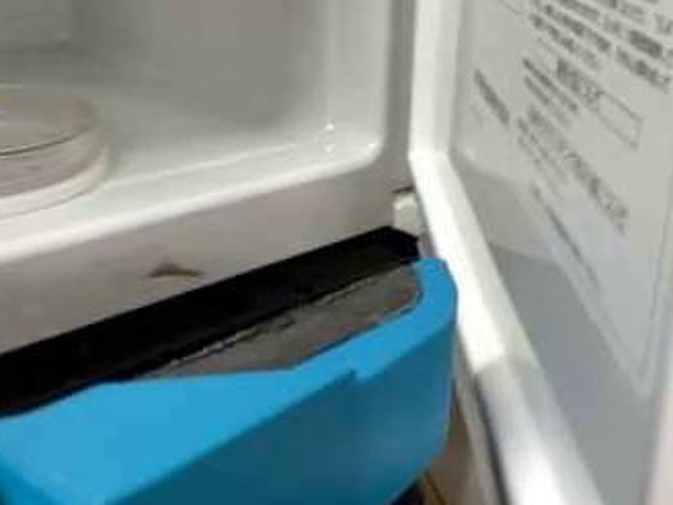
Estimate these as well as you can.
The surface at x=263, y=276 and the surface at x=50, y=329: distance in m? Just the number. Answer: 0.07
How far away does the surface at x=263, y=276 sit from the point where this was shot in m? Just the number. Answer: 0.33
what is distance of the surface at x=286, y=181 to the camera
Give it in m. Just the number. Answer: 0.32
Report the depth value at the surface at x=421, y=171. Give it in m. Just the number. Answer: 0.32
